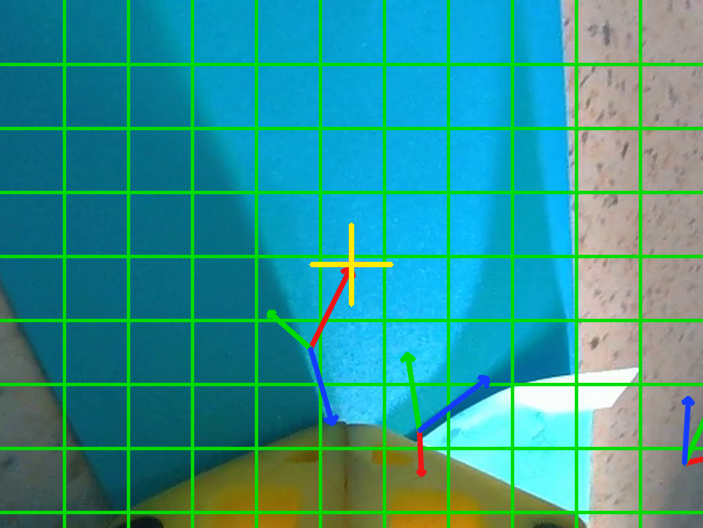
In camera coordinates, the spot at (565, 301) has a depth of 135 mm.
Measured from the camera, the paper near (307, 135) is 78 mm away.
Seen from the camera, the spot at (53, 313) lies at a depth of 61 mm.
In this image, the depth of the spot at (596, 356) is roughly 155 mm.
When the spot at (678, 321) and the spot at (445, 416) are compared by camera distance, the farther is the spot at (678, 321).
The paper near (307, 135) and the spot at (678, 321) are 161 mm apart.
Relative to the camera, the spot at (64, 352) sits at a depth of 63 mm.
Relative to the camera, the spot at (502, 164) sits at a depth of 108 mm.
